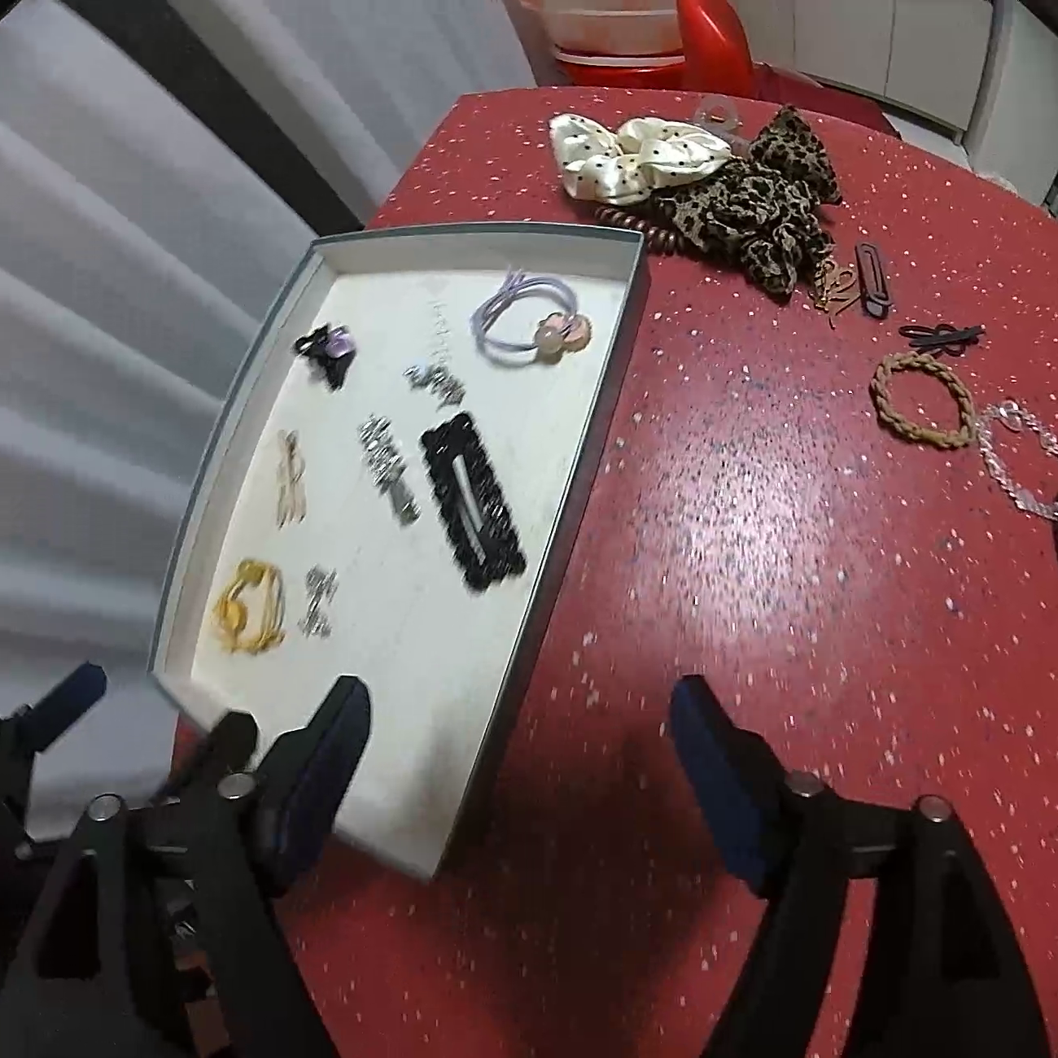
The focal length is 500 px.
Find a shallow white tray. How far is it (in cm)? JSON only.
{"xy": [596, 425], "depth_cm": 19.0}
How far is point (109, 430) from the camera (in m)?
0.309
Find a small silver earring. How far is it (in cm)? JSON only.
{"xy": [320, 602], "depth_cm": 23.7}
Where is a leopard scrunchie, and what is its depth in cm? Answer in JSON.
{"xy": [767, 203], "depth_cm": 17.7}
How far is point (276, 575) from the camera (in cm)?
24.8
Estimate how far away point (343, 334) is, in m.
0.250
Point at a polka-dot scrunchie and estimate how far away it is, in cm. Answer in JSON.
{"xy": [636, 154], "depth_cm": 20.3}
